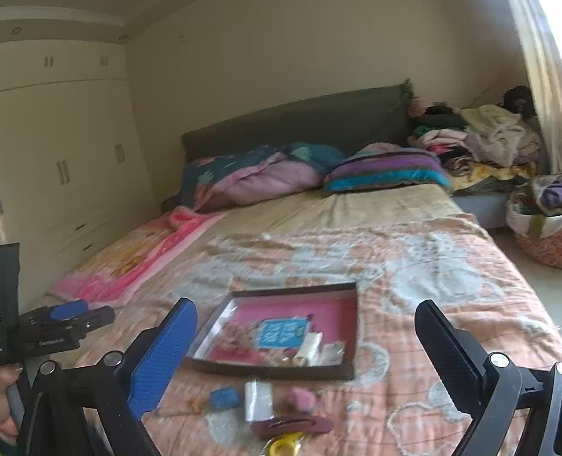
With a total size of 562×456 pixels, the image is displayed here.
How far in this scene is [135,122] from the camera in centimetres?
272.3

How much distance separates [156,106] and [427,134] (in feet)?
8.880

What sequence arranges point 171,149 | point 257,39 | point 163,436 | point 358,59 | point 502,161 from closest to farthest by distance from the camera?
point 163,436 → point 502,161 → point 358,59 → point 257,39 → point 171,149

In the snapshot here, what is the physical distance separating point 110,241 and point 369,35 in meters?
3.128

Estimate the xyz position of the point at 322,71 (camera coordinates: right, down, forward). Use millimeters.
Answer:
(341, -1382, 2079)

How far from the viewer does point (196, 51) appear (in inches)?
89.54

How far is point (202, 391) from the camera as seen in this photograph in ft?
1.283

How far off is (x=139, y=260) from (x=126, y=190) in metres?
1.960

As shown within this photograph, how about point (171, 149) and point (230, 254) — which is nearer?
point (230, 254)

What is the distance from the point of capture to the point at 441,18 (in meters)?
1.527

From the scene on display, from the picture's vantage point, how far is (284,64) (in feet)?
7.039

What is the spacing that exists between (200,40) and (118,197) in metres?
1.843

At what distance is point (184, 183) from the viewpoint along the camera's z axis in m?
1.664

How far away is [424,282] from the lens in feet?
1.711

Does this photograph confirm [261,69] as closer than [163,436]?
No

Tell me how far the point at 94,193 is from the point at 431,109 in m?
3.087

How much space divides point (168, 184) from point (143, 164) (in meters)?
0.429

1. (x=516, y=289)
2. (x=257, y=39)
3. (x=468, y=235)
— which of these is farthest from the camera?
(x=257, y=39)

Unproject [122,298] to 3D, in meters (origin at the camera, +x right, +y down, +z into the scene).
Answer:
(-0.541, 0.234, 0.780)

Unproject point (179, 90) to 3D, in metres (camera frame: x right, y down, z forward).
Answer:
(-1.113, -1.453, 2.467)

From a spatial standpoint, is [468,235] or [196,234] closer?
[468,235]

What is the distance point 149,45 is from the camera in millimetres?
2333

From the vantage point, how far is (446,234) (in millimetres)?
682
